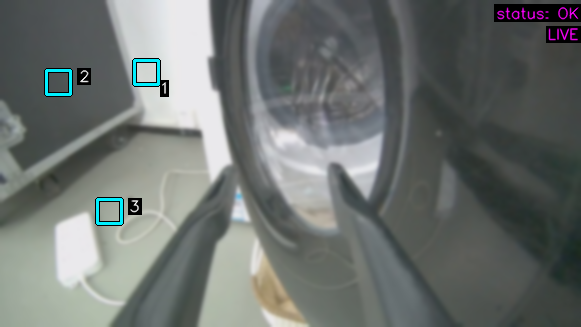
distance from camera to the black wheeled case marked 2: 28 in
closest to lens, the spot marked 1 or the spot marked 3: the spot marked 3
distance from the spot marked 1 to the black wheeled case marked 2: 14 in
